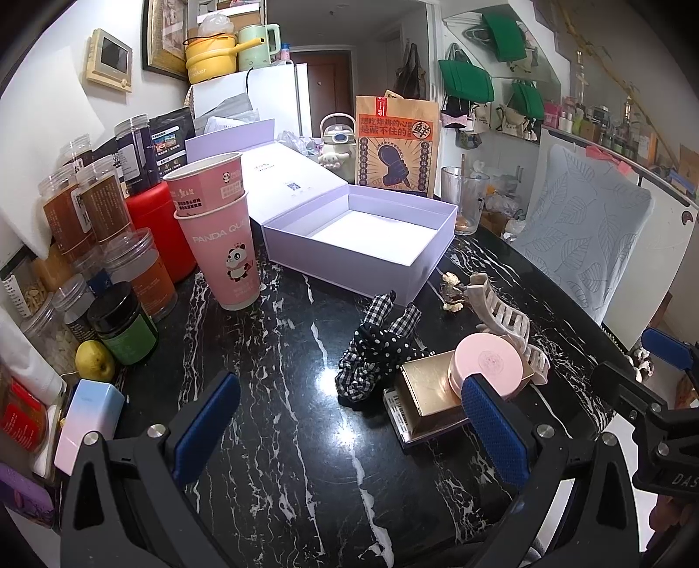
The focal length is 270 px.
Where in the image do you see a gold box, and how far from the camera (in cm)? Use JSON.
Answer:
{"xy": [426, 391], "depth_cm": 16.0}

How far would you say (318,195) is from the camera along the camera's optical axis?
438mm

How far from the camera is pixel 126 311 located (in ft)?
0.71

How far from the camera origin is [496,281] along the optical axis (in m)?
0.34

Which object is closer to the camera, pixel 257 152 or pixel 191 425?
pixel 191 425

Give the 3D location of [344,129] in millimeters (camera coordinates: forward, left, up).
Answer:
(596, 12, 428)

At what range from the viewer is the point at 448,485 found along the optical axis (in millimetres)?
150

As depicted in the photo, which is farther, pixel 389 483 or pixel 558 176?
pixel 558 176

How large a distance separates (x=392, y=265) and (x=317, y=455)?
0.634 feet

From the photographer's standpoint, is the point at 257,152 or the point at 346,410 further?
the point at 257,152

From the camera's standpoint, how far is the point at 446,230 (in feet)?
1.20

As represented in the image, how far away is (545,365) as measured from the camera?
0.657 feet

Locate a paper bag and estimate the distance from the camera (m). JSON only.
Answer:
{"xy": [396, 144], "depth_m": 0.431}

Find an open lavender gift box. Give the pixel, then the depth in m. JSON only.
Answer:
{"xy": [363, 238], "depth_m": 0.426}

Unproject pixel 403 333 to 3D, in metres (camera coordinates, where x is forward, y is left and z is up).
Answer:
(0.213, -0.045, -0.031)

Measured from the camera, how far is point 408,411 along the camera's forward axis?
0.571ft

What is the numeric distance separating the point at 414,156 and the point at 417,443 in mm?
454

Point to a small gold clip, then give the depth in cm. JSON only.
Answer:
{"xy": [452, 291], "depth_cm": 28.3}

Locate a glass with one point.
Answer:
(463,199)

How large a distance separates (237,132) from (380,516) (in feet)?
2.02

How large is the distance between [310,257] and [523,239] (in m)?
0.82

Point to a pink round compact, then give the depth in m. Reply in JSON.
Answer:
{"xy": [487, 365], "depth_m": 0.146}

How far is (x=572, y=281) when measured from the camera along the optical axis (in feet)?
2.04
